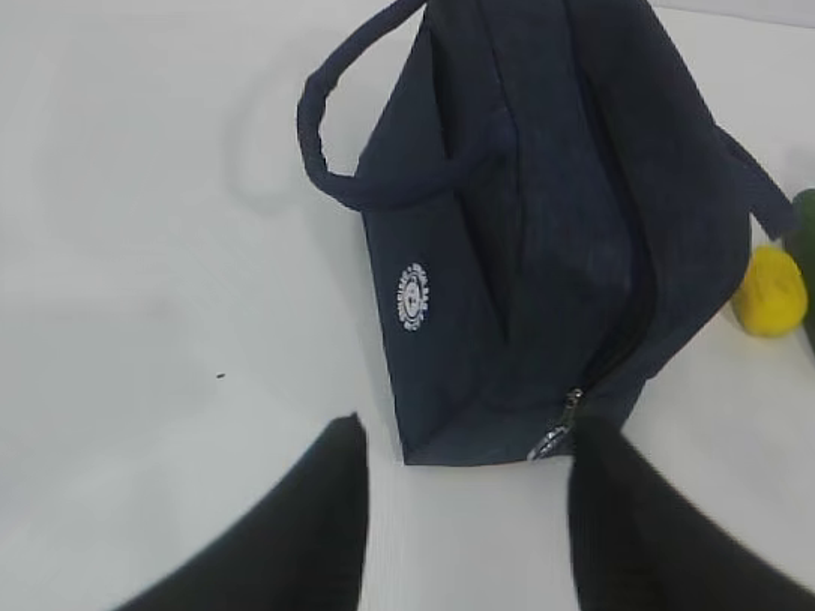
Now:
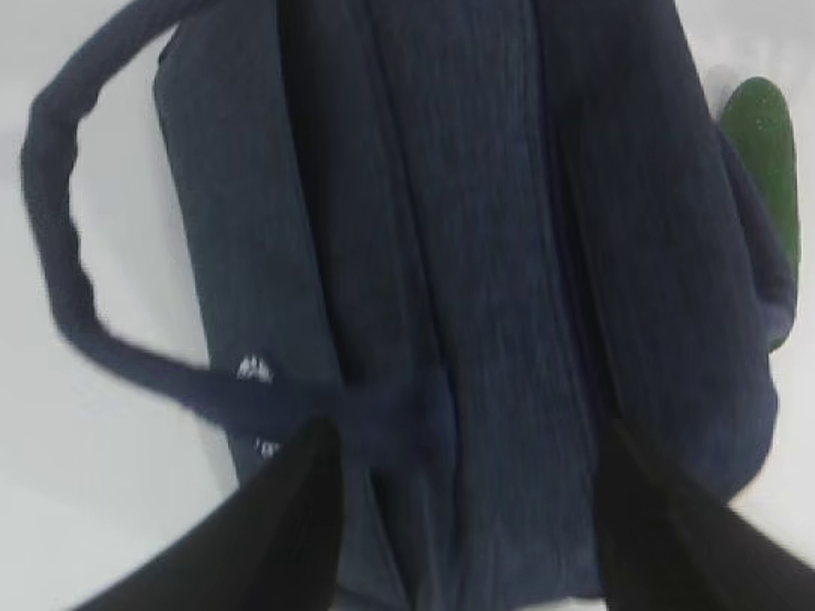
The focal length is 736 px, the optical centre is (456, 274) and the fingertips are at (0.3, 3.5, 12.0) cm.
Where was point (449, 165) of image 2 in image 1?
[516, 44]
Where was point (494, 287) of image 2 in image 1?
[544, 107]
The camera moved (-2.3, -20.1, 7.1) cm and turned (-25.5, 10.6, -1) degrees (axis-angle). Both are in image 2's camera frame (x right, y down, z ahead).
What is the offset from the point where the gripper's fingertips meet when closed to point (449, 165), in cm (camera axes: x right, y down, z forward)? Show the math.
Match in image 1: (516, 44)
Lens distortion: small
Without the rotation = (516, 44) rotated by (25.5, -10.6, 1) degrees = (383, -410)
Shift in y = -410 - 165 = -575 px
Pixels from centre = -410 - 274 = -684 px
Depth = (focal length · move down - pixels from centre · move ahead) / shift = (736 · (-20.1) - (-684) · 7.1) / (-575) = (-14793.6 - (-4856.4)) / (-575) = -9937.2 / (-575) = 17.3 cm
Right of the camera = (x - centre x) · depth / focal length = (449 - 456) · 17.3 / 736 = -0.2 cm
Down from the camera = (y - centre y) · depth / focal length = (165 - 274) · 17.3 / 736 = -2.6 cm
From the fingertips = (right, down, depth) - fingertips = (-0.2, -2.6, 17.3) - (0.3, 3.5, 12.0) = (-0.5, -6.1, 5.3) cm
Between the fingers? no
